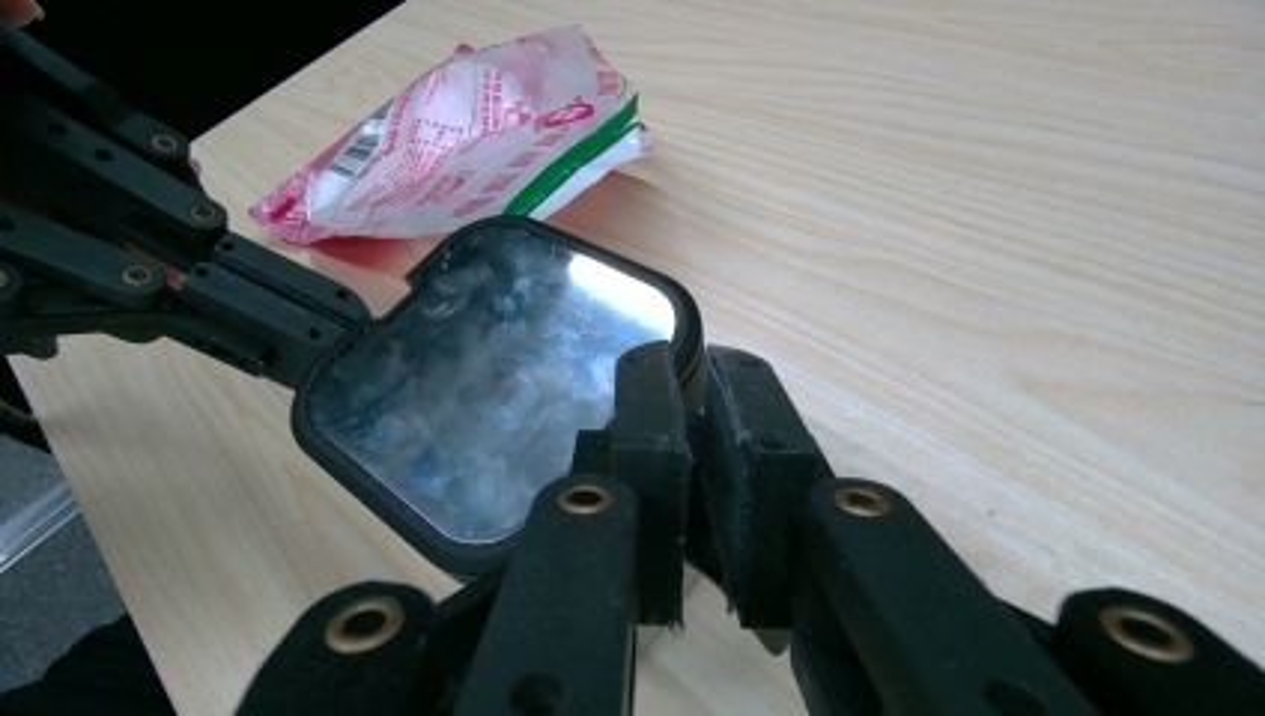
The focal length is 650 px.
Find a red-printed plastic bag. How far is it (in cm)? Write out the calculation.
Pixel: (508, 129)
Edge pixels: (341, 234), (608, 65)
Span in pixels = √((608 - 341)² + (234 - 65)²) = 316 px
Real span ≈ 13.7 cm
Depth = focal length · real span / span in pixels = 650 · 13.7 / 316 = 28.2 cm
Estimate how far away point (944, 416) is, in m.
0.200
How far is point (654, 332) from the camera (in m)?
0.118
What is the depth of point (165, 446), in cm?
26.9
